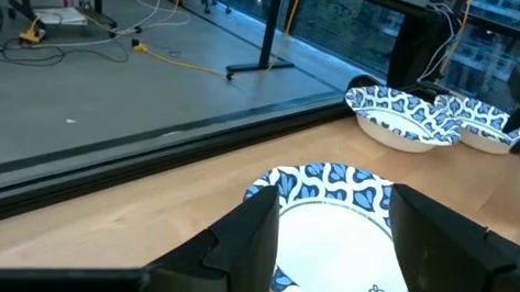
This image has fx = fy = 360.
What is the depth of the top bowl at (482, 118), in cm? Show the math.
Actual span ≈ 15.0 cm
Edge pixels: (436, 103), (515, 143)
Span in the image = √((515 - 436)² + (143 - 103)²) = 89 px
Depth = focal length × actual span / span in the image = 360 × 15.0 / 89 = 60.7 cm
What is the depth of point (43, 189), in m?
0.280
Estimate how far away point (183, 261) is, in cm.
6.2
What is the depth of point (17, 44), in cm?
226.9
